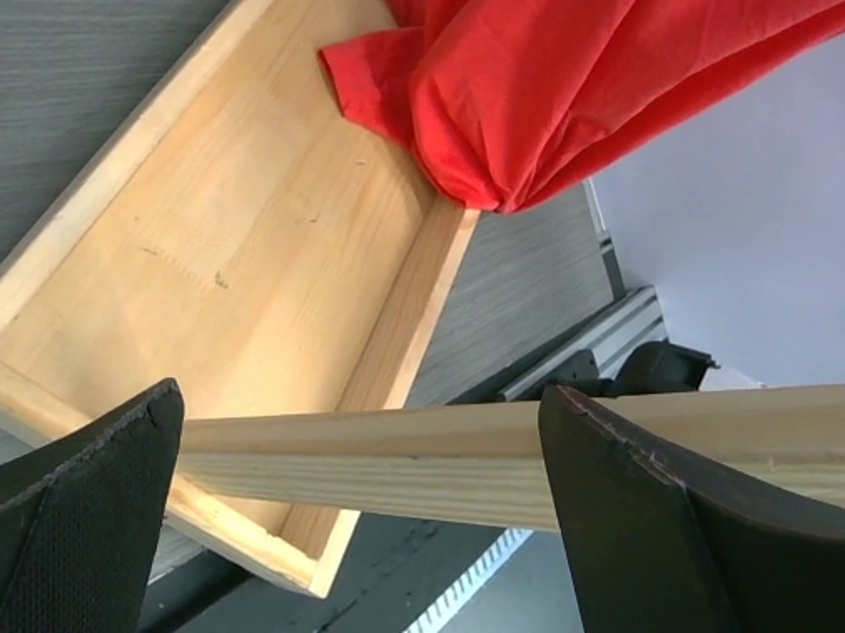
**Question:** Tell me: left or right, which way does the red fabric seen at (575, 29) have to move in this photo to be in line with the gripper?
**Answer:** left

**Question:** Say whether the red fabric seen at (575, 29) appears up or down from the light wooden tray seen at (249, 249) in the image.
**Answer:** up

**Question:** In the photo, is the red fabric seen at (575, 29) further right or further left than the light wooden tray seen at (249, 249)?
**Answer:** right

**Question:** Would a 10 cm advance of the gripper leave its fingertips short of the spot where they're even with the light wooden tray seen at (249, 249)?
**Answer:** yes

